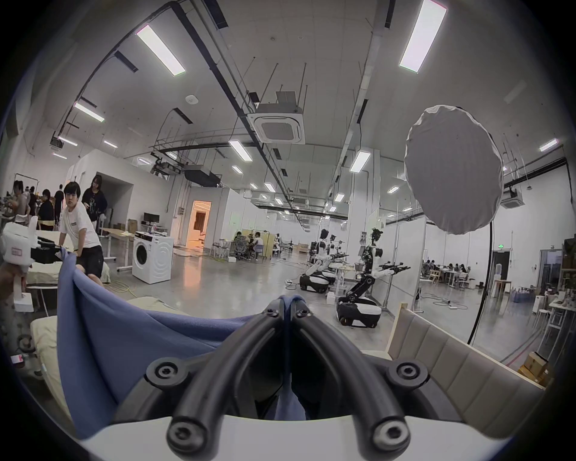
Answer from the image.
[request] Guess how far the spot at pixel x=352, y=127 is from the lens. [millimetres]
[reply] It's about 3776 mm away.
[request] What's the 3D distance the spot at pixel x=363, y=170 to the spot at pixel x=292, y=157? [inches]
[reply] Just about 136.4 in.
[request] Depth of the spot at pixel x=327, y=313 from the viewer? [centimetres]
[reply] That's 274.8 cm.
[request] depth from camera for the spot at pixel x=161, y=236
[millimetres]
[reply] The spot at pixel x=161, y=236 sits about 2476 mm away.
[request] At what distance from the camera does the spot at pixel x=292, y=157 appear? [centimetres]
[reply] The camera is 783.6 cm from the spot at pixel x=292, y=157.
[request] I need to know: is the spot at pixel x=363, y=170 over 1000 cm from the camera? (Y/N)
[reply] N
